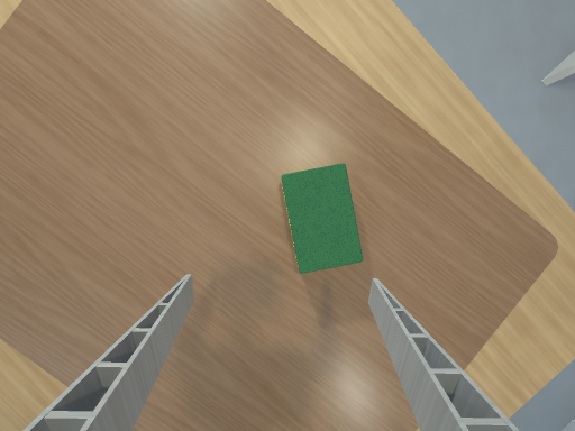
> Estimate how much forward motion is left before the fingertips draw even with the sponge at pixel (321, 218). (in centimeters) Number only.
7.9
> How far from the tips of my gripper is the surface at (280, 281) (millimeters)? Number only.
100
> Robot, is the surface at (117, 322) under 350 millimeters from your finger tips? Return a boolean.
True
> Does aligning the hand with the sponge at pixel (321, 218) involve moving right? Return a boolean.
True
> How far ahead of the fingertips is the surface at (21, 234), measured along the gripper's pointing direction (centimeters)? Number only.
9.4
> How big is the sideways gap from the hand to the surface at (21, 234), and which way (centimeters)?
left: 24.2
